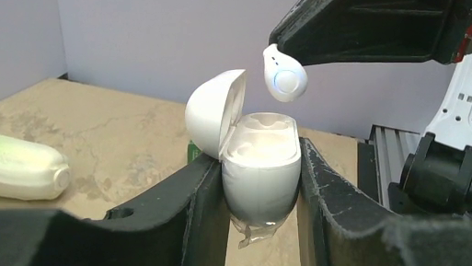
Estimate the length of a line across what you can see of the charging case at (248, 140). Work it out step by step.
True size ~ 4.7 cm
Edge pixels: (214, 77), (288, 213)
Apparent size = sqrt((288 - 214)**2 + (213 - 77)**2) = 155 px
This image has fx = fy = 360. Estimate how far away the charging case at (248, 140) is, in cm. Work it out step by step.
Depth = focal length * true size / apparent size = 360 * 4.7 / 155 = 10.9 cm
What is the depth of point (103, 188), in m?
0.517
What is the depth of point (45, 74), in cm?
80.0
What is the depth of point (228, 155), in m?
0.104
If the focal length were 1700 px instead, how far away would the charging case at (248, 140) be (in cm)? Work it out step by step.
Depth = focal length * true size / apparent size = 1700 * 4.7 / 155 = 51.5 cm
